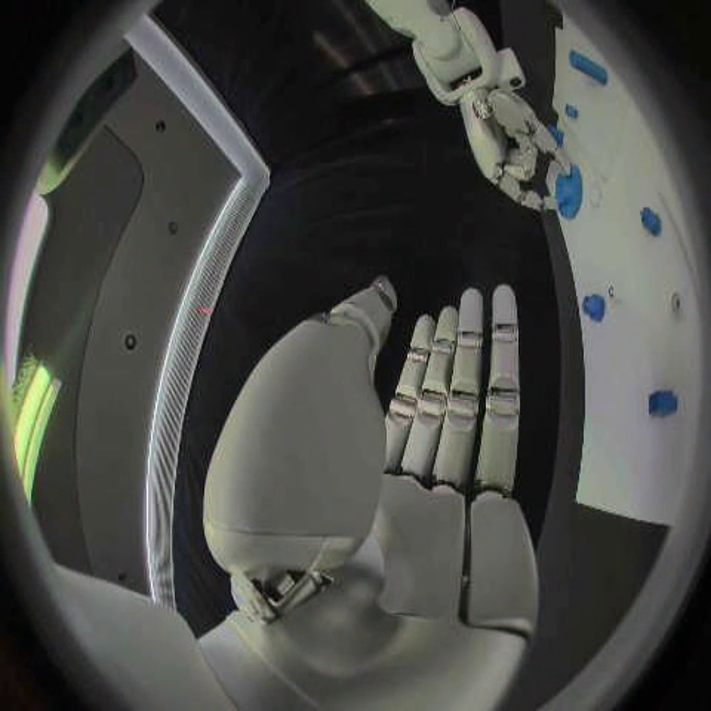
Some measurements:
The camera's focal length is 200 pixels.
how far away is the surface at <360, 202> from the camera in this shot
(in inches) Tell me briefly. That's 22.7 inches.
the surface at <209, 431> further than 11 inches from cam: yes
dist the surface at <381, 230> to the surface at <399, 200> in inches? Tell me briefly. approx 3.7 inches
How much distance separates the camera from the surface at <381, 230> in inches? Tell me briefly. 19.5 inches or so.
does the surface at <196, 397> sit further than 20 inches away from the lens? yes
